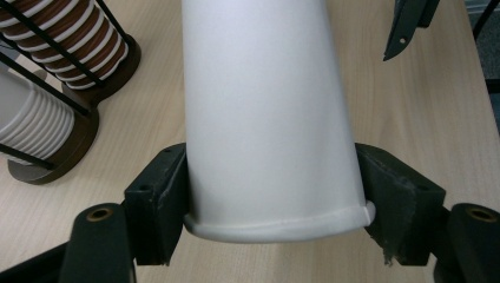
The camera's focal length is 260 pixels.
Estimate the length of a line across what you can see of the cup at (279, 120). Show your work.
True size ≈ 5.0 cm
Endpoints: (185, 122), (346, 119)
Apparent size = √((346 − 185)² + (122 − 119)²) = 161 px
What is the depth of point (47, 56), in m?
0.251
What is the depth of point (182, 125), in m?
0.245
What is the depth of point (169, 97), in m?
0.268
